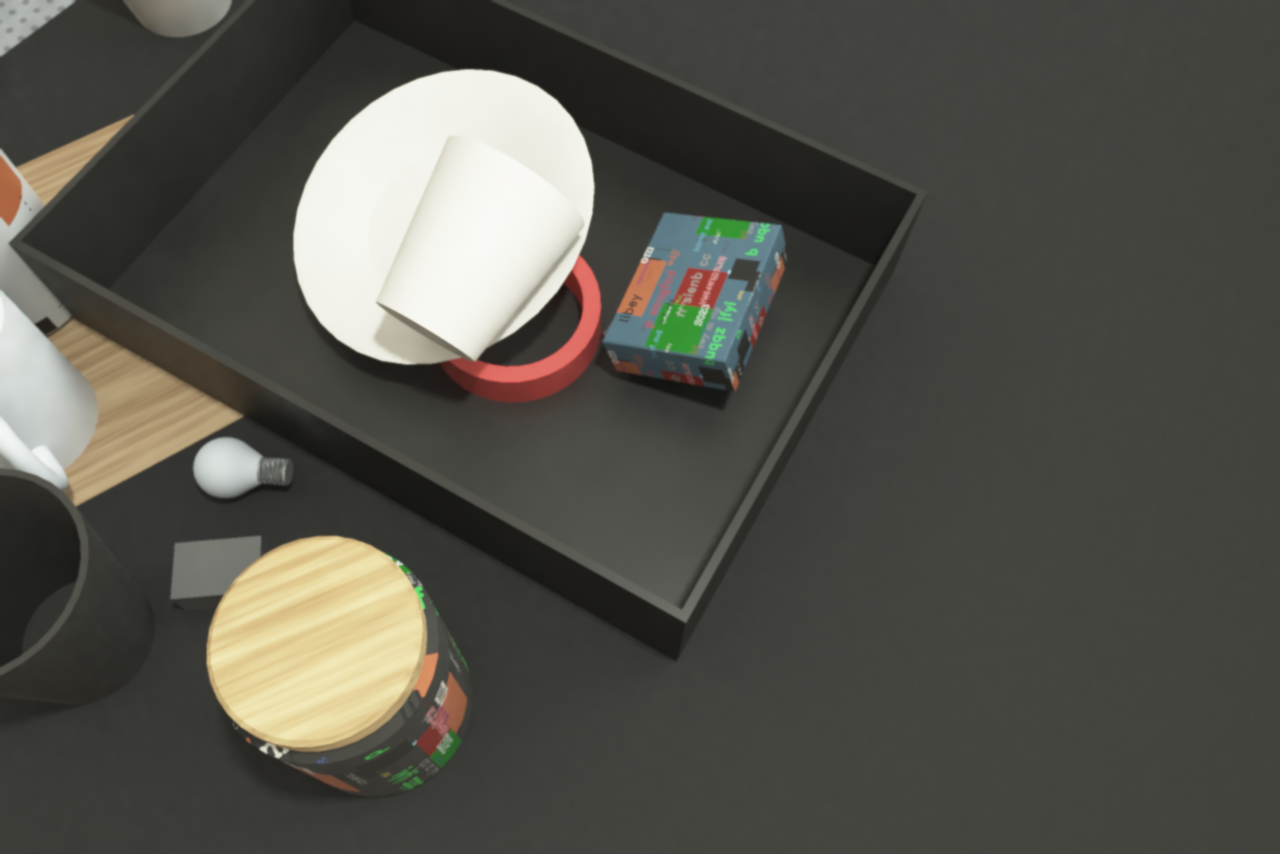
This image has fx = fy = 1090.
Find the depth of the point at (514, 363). That's 59.6 centimeters.
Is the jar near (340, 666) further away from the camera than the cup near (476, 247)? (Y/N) N
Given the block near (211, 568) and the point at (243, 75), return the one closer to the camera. The block near (211, 568), by the look of it.
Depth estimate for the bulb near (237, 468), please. The depth is 54.2 centimeters.
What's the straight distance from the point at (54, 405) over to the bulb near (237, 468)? Somewhere around 9.4 centimeters.
